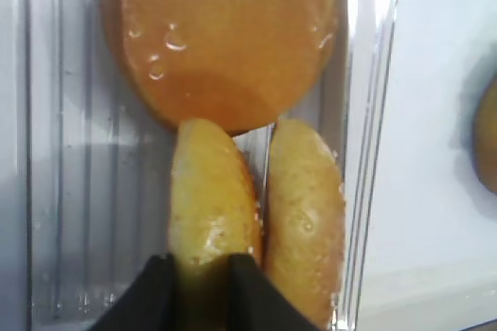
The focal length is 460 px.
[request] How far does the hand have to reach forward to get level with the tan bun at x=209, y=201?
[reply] 0.011 metres
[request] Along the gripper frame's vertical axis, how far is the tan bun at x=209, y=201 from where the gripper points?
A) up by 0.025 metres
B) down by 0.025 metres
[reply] A
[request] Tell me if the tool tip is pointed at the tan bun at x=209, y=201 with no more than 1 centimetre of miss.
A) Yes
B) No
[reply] B
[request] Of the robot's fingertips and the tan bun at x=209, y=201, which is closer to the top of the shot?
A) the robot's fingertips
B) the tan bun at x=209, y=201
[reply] B
